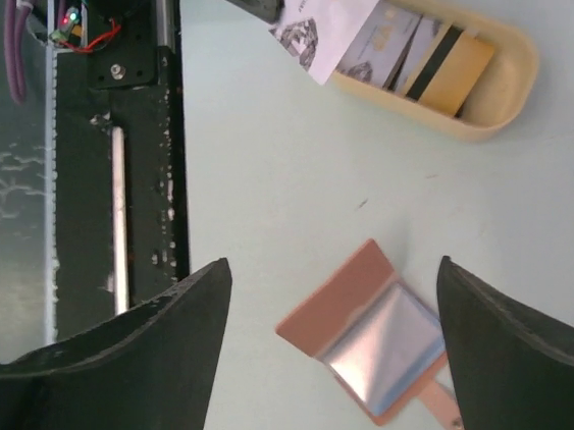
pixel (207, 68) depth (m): 0.46
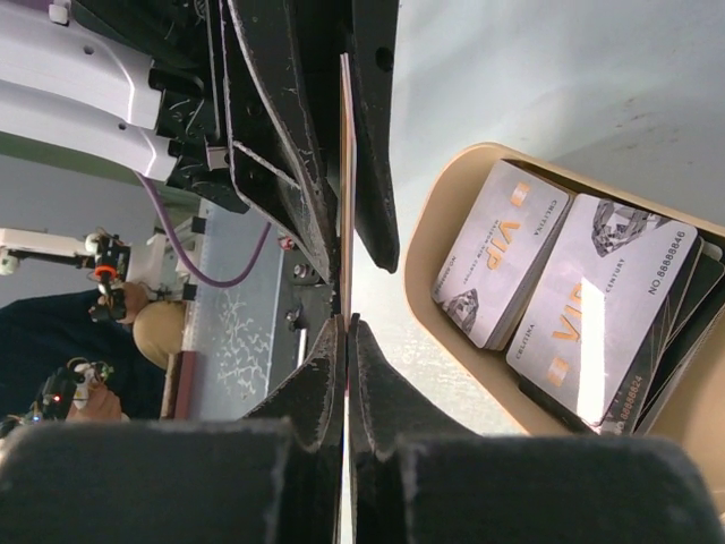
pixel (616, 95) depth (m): 0.23
